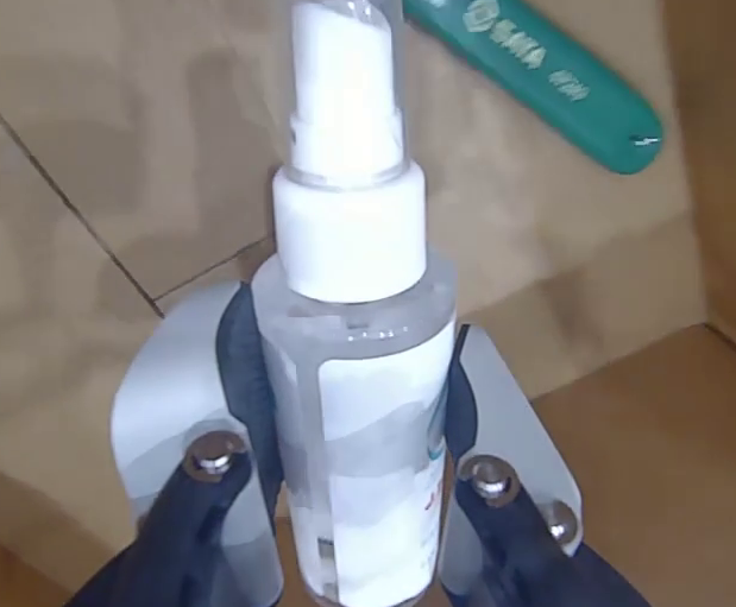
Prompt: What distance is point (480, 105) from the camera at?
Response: 16.6 cm, roughly.

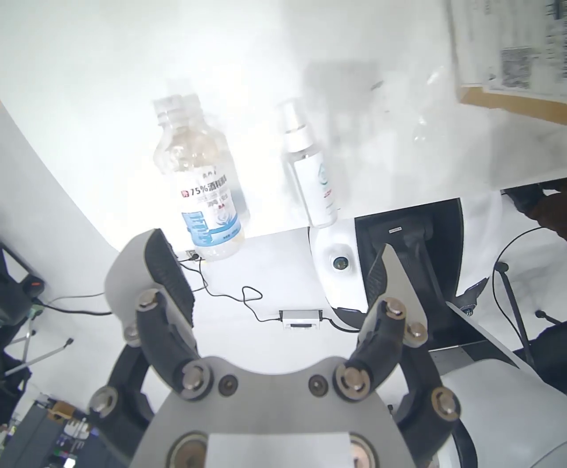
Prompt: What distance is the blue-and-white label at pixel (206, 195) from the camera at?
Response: 22.3 cm, roughly.

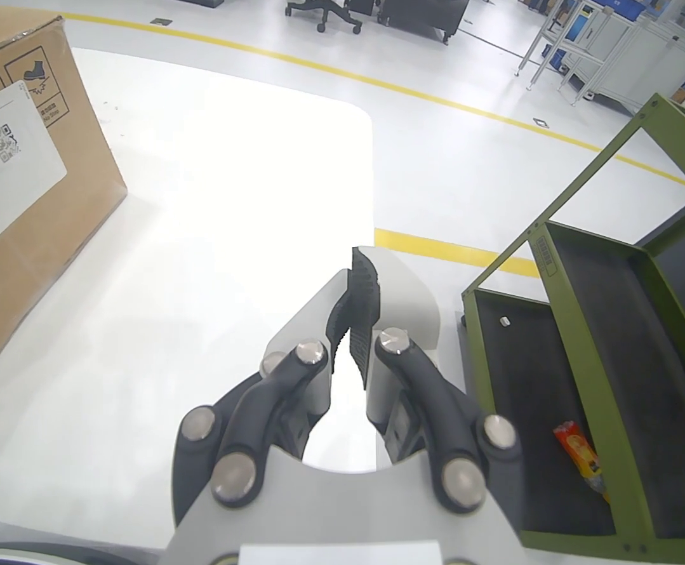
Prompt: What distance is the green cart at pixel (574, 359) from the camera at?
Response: 56.5 cm, roughly.

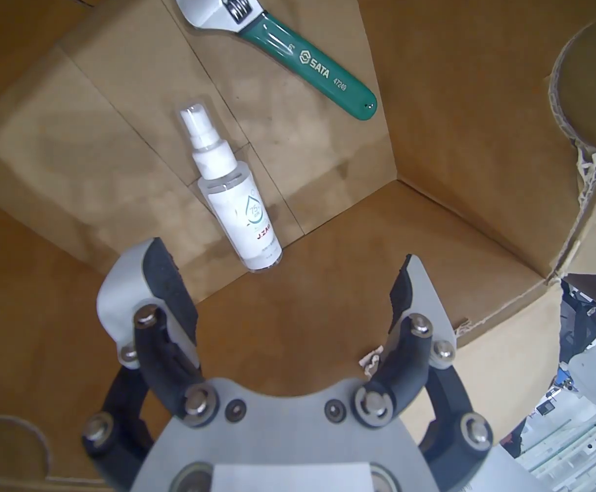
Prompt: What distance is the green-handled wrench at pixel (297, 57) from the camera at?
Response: 15.0 cm, roughly.

